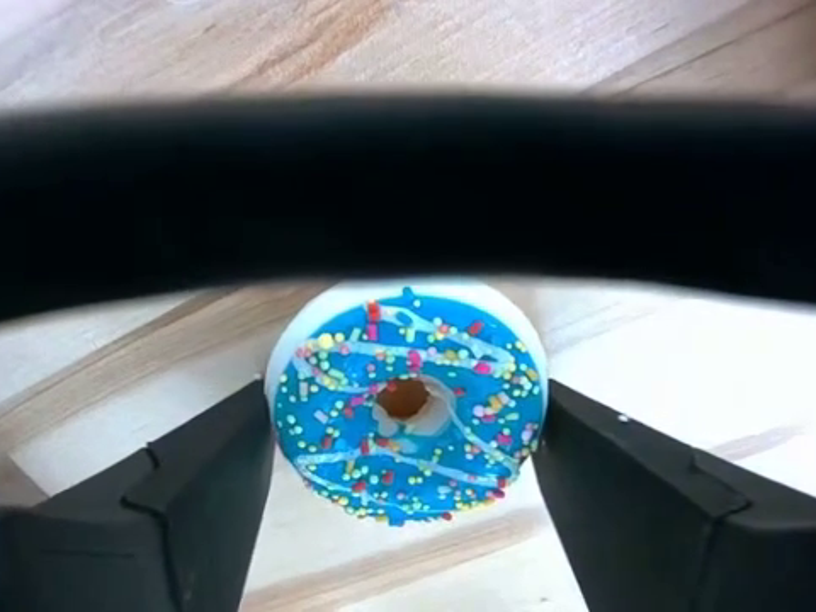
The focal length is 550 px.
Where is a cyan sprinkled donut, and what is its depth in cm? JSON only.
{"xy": [386, 368], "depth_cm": 8.9}
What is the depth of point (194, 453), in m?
0.074
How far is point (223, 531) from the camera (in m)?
0.076
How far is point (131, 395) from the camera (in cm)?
12.4
